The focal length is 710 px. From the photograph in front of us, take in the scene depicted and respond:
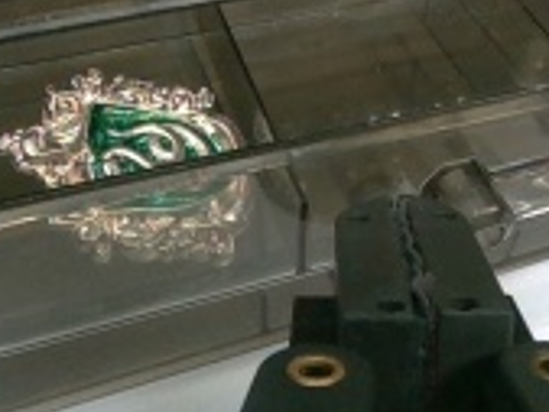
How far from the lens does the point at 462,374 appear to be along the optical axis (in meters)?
0.078

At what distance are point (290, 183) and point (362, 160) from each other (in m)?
0.013

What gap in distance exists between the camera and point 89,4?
0.304ft

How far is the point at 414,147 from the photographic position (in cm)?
11.6

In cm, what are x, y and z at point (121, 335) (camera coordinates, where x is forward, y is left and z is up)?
(16.5, 3.5, -3.0)

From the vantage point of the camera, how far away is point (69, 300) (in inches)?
4.21

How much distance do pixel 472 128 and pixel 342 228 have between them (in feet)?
0.118

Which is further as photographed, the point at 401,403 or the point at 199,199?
the point at 199,199

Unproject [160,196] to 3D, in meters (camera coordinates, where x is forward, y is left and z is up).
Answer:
(0.097, 0.015, 0.001)

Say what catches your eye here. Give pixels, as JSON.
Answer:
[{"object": "silver-and-green crest badge", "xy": [121, 144]}]

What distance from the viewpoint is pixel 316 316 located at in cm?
8.9

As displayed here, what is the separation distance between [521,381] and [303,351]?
23 mm

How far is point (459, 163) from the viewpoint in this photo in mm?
128

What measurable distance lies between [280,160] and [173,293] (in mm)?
33

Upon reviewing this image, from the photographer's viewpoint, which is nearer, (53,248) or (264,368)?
(264,368)

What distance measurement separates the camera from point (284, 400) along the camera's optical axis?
0.068 metres

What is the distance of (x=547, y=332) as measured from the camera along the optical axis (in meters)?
0.188
